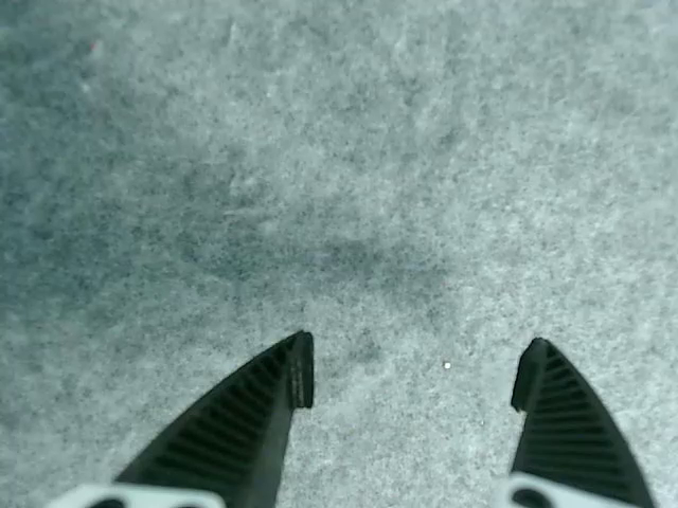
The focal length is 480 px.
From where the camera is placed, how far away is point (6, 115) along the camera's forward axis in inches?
5.33

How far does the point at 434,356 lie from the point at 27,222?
131mm

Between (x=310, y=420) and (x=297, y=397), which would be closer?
(x=297, y=397)

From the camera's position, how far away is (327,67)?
0.450ft

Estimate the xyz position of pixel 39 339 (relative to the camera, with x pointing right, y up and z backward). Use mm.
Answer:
(-96, -26, -148)

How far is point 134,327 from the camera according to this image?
14.9cm

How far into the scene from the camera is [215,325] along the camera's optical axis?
0.15 m

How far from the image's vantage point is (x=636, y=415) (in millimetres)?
163

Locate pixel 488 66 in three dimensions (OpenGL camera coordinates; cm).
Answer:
(4.0, 5.5, -13.9)

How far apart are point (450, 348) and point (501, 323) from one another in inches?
0.72

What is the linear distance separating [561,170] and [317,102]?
0.250 ft

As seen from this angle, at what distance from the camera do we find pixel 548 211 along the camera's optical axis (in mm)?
147

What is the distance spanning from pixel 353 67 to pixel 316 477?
13.2cm

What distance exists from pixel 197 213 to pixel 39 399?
79mm

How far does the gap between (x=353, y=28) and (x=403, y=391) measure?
0.11 meters

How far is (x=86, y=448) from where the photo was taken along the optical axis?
0.15m

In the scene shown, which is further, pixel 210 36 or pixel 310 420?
pixel 310 420

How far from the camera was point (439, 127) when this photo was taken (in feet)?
0.46

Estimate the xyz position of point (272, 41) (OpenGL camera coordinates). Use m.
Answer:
(-0.022, 0.060, -0.136)

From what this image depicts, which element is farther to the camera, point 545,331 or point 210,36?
point 545,331

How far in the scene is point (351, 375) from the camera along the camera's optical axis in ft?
0.51
